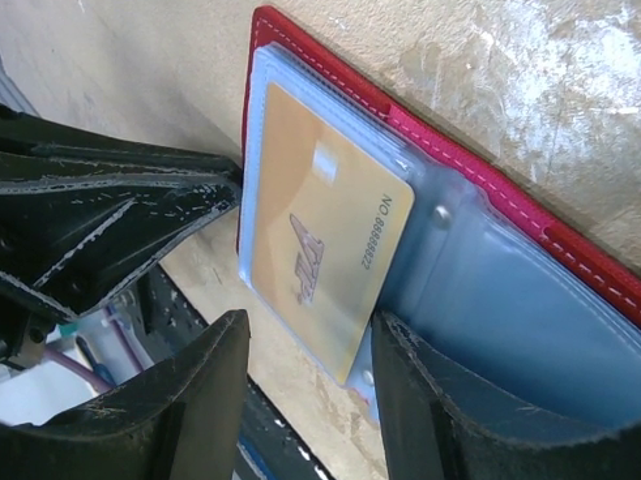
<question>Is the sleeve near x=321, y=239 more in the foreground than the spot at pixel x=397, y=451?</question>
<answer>No.</answer>
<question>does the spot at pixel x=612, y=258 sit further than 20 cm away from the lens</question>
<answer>No.</answer>
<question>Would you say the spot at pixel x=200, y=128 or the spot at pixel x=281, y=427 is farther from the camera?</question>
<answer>spot at pixel x=281, y=427</answer>
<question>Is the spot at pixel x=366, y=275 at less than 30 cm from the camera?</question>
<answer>Yes.</answer>
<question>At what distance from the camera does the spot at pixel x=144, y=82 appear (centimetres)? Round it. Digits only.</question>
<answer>24</answer>
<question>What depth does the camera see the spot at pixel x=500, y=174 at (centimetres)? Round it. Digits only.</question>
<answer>10</answer>
